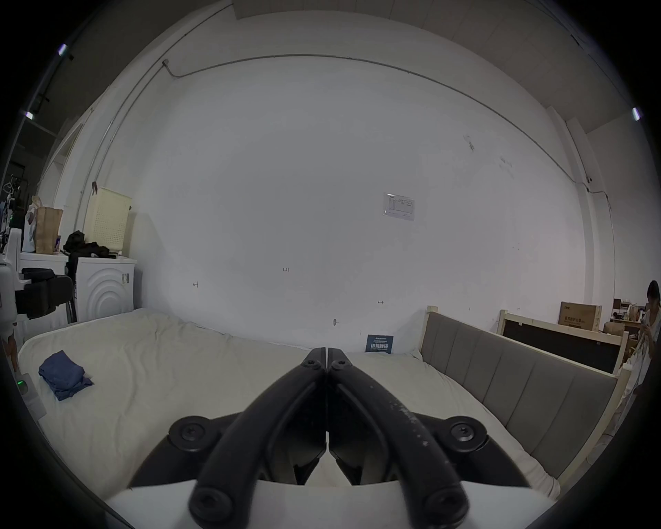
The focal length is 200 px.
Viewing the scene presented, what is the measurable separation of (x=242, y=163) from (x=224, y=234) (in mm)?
529

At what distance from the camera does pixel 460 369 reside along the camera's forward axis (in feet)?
2.22

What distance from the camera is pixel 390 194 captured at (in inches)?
48.07

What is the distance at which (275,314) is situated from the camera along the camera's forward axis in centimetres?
116.1

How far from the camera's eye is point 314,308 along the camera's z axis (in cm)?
117.5

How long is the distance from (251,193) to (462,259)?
156.9 cm

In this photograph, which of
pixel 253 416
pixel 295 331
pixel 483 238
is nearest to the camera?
pixel 253 416

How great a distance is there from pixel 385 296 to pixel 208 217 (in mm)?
1304

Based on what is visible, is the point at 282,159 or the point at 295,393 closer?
the point at 295,393

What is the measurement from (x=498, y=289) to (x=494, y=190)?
88.8 centimetres

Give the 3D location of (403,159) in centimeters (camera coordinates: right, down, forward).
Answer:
(52.8, -76.7, 123.3)

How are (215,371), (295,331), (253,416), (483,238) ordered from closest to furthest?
1. (253,416)
2. (215,371)
3. (295,331)
4. (483,238)

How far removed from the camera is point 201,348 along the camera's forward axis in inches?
30.71

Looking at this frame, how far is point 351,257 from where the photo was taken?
119.7 cm

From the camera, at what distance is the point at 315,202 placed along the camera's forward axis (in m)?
1.20

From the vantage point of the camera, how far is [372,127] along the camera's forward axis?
1226mm

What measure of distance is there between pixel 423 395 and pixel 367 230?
3.160 ft

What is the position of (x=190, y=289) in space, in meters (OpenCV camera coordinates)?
(-0.979, 0.167, 1.138)

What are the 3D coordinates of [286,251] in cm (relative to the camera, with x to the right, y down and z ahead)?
(-27.4, -8.6, 117.9)

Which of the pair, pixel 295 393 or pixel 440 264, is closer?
pixel 295 393

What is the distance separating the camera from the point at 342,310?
1.18 metres

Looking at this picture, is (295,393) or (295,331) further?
(295,331)

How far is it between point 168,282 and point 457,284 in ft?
7.00
